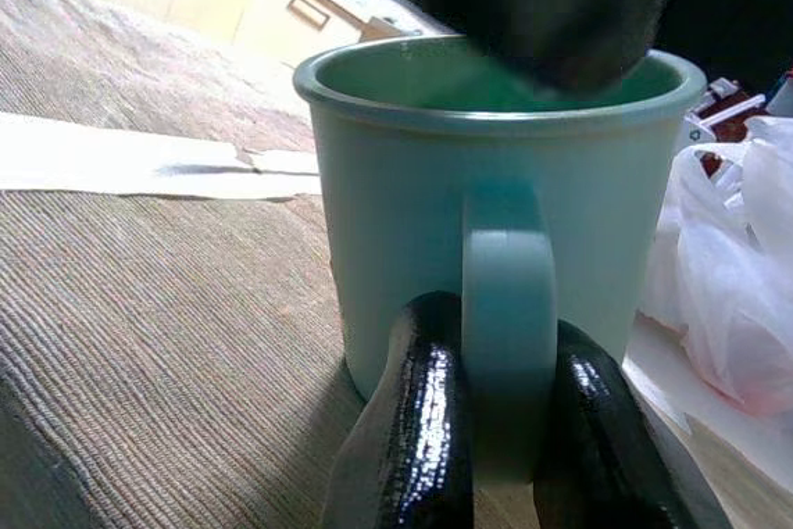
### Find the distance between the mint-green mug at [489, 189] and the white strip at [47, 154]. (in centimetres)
14 cm.

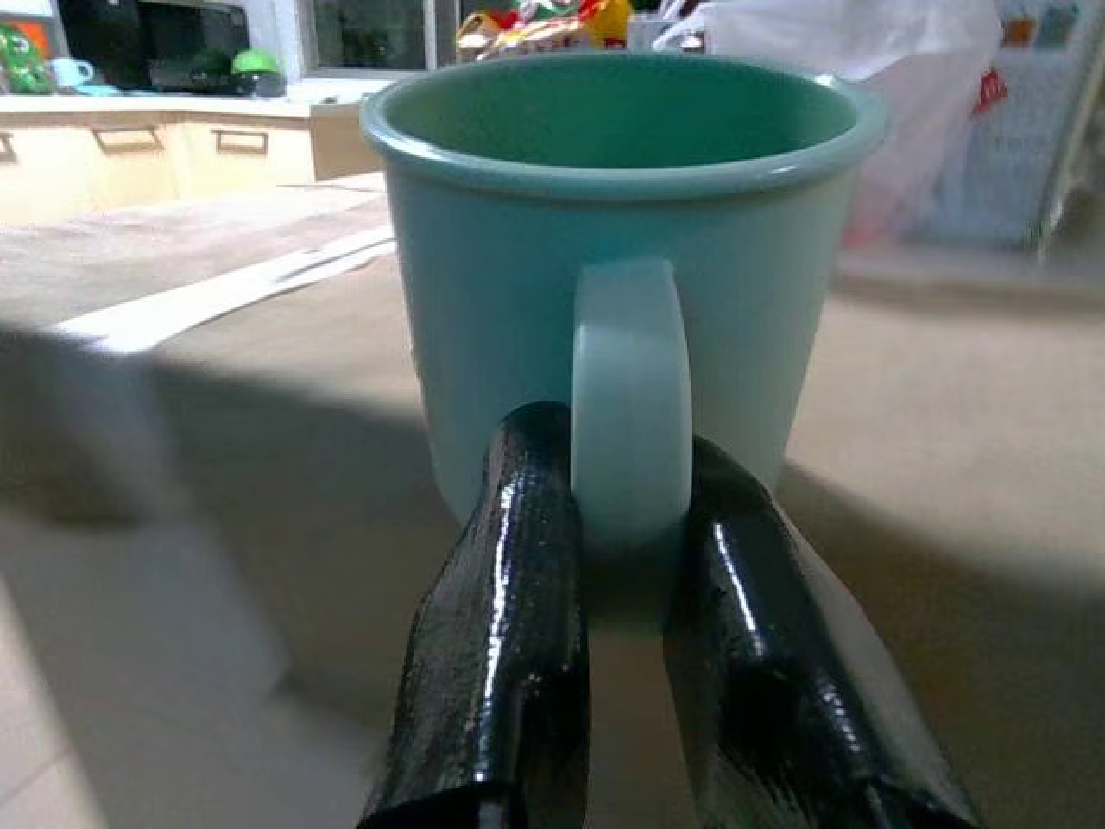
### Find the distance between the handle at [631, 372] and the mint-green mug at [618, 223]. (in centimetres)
2 cm.

